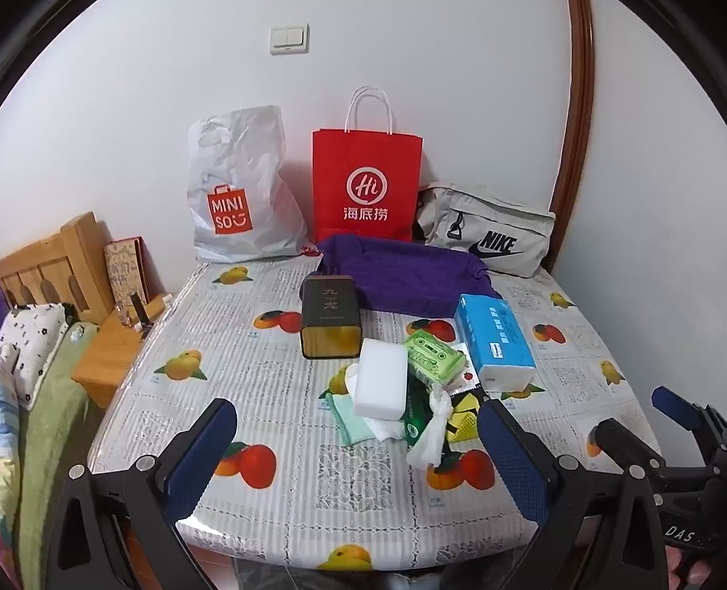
front-most of pixel [151, 241], pixel [236, 404] = pixel [236, 404]
measured distance pixel [151, 241] to pixel [262, 516] (cm) = 83.1
camera range to pixel [262, 516] (cm) = 20.7
